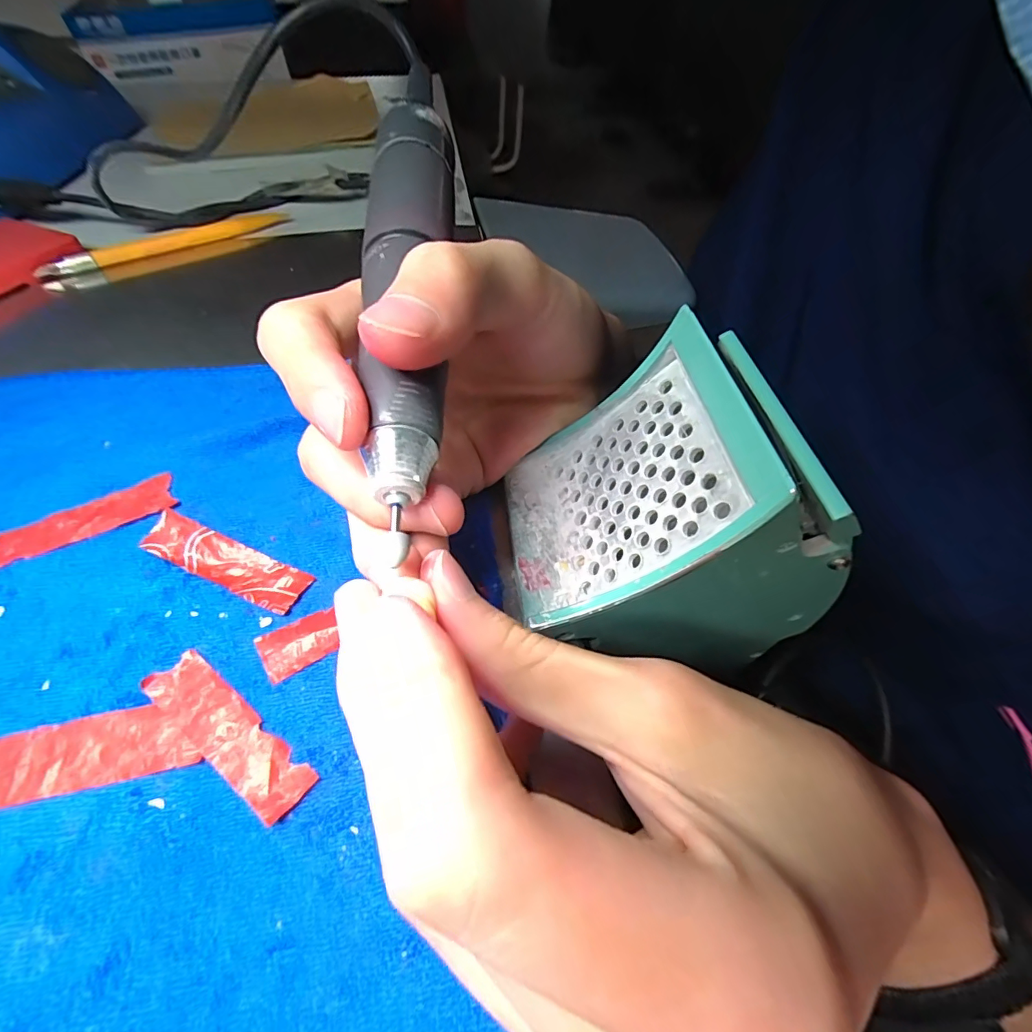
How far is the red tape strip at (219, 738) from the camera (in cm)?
13.8
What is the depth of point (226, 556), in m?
0.163
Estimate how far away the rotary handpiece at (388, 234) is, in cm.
14.3
